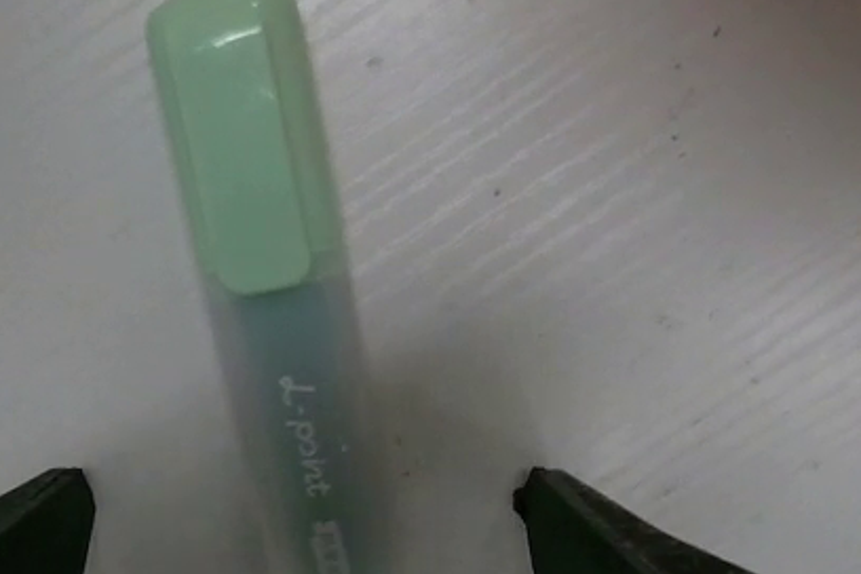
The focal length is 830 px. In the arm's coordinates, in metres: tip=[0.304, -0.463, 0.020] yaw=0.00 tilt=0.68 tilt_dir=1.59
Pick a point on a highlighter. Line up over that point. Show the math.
Highlighter: at (228, 41)
Spot straight below the gripper: (306, 485)
Error right in the image ≈ -0.009 m
Error up in the image ≈ 0.073 m
Image right, in the arm's axes = (cos(yaw), sin(yaw)) = (cos(0.00), sin(0.00)) = (1.000, 0.000)
Image up, in the arm's axes = (-sin(yaw), cos(yaw)) = (0.000, 1.000)
Move = error right × image right + error up × image up = -0.009 × (1.000, 0.000) + 0.073 × (0.000, 1.000) = (-0.009, 0.073) m
New position = tip + move = (0.304, -0.463) + (-0.009, 0.073) = (0.295, -0.390) m
Distance to move = √((-0.009)² + 0.073²) = 0.074 m
Lined up to begin with (within 0.02 m)? 0.074 ≥ 0.02, so no
